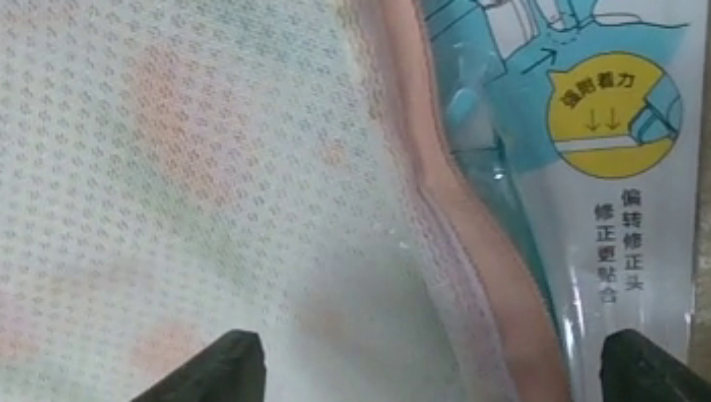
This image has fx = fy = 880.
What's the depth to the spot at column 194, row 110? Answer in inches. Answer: 6.3
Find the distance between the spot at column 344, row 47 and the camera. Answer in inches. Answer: 5.6
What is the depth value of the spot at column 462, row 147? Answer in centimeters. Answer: 14.1
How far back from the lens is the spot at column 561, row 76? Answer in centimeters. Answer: 14.5
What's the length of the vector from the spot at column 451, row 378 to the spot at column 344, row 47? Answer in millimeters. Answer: 71
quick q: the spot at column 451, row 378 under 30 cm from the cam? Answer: yep
